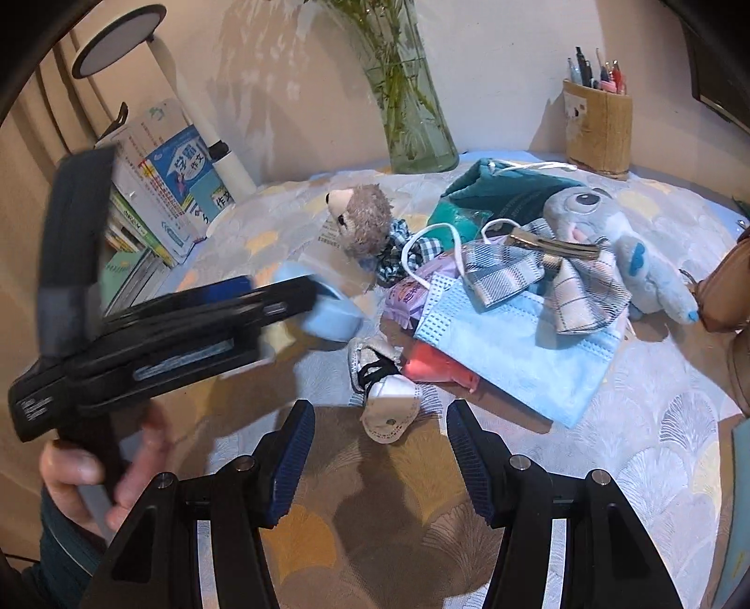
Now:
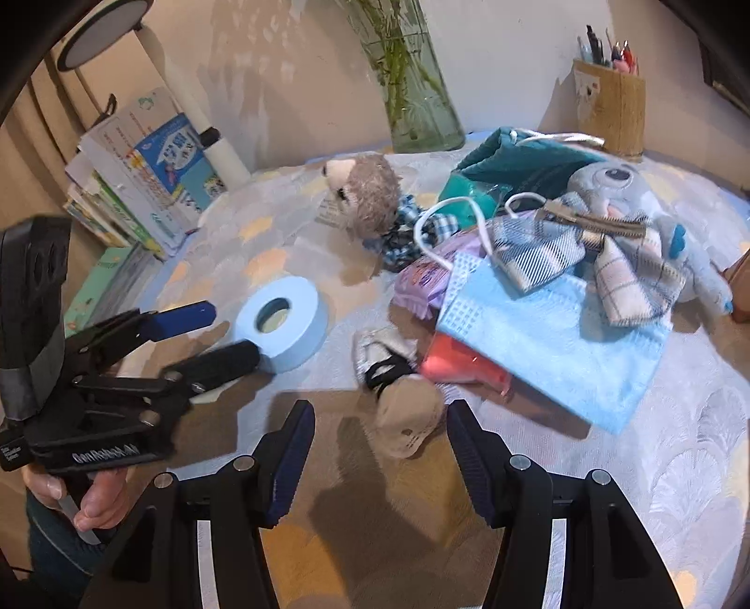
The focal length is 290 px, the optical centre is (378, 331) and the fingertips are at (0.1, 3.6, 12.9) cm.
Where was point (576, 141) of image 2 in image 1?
[551, 168]
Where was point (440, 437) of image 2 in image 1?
[421, 428]
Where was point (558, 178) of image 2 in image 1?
[536, 201]
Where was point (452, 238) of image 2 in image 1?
[435, 259]
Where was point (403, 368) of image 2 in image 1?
[389, 369]
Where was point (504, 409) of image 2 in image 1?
[475, 406]
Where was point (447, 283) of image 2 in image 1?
[426, 299]
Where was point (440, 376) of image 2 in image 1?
[421, 377]
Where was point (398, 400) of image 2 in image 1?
[384, 395]
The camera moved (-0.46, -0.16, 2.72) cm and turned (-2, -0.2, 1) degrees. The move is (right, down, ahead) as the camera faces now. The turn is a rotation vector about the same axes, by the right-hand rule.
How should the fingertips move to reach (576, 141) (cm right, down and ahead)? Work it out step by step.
Match in image 1: (551, 168)
Lens distortion: too large to triangulate
Estimated depth ~ 11.6 cm
Right of the camera ~ 12.1 cm
Down from the camera ~ -11.7 cm
Offset = (right, down, depth) - fingertips = (12.1, -11.7, 11.6) - (0.1, 3.6, 12.9) = (12.0, -15.3, -1.3) cm
Would the fingertips close on that exact spot? no
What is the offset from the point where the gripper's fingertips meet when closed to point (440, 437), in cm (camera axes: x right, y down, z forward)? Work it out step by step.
Match in image 1: (421, 428)
Lens distortion: small
Corrected for the turn = (421, 428) rotated by (2, 0.2, -1) degrees = (423, 416)
Parallax in y = 416 - 437 = -21 px
Pixels from centre = 416 - 331 = 85 px
Depth = (focal length * move down - pixels from centre * move ahead) / parallax = (290 * (-0.16) - 85 * 2.72) / (-21) = (-46.4 - 231.2) / (-21) = -277.6 / (-21) = 13.2 cm
Right of the camera ~ 3.1 cm
Down from the camera ~ 5.1 cm
Offset = (right, down, depth) - fingertips = (3.1, 5.1, 13.2) - (0.1, 3.6, 12.9) = (3.0, 1.5, 0.3) cm
Would the fingertips close on that exact spot? maybe
